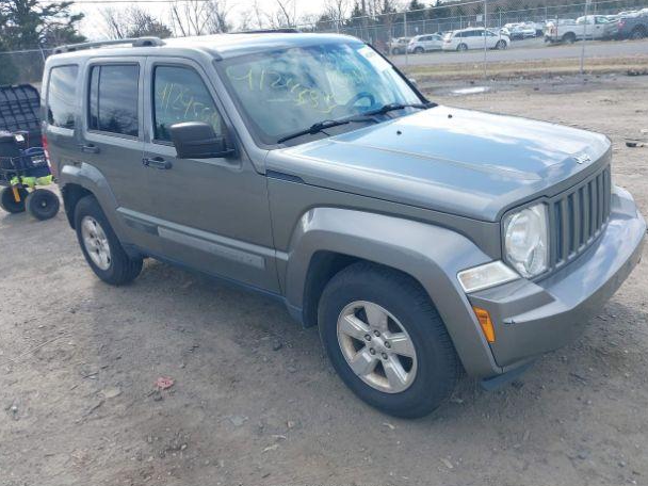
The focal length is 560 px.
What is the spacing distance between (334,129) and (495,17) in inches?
1225

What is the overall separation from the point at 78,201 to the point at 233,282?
2.19m

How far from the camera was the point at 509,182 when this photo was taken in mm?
2609

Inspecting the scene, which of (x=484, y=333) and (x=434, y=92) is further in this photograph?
(x=434, y=92)

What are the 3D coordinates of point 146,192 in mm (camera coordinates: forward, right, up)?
(4140, -1314, 375)

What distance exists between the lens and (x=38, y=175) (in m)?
8.07

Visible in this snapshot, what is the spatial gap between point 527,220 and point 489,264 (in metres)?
0.30

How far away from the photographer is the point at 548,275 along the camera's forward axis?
2693 millimetres

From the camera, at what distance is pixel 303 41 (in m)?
4.02

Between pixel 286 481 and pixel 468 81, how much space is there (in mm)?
18563

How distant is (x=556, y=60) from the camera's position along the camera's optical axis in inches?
856

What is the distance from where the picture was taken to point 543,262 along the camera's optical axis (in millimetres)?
2674

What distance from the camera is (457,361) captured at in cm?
278

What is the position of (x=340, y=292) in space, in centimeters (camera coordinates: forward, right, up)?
(302, 9, -27)

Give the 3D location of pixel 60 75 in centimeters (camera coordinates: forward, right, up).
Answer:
(497, -234, 149)

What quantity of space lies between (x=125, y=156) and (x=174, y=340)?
143 centimetres

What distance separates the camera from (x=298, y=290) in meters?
3.29

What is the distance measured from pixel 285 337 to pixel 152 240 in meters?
1.28

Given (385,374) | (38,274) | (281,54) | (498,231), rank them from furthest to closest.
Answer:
(38,274)
(281,54)
(385,374)
(498,231)

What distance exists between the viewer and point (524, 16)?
28.2 m

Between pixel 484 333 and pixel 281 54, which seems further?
pixel 281 54

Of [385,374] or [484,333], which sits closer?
[484,333]

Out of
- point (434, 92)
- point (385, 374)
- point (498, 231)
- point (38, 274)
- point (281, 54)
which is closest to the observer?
point (498, 231)
